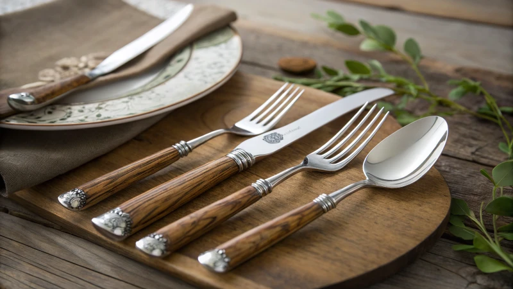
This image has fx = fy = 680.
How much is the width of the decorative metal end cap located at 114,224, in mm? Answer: Around 23 mm across.
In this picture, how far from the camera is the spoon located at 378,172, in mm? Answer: Close to 444 mm.
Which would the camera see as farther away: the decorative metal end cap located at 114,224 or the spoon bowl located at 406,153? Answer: The spoon bowl sits farther back.
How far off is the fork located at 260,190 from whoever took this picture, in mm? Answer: Maybe 415 mm.
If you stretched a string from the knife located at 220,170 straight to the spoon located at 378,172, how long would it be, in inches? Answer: 4.1 in
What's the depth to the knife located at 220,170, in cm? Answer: 43.4 cm.
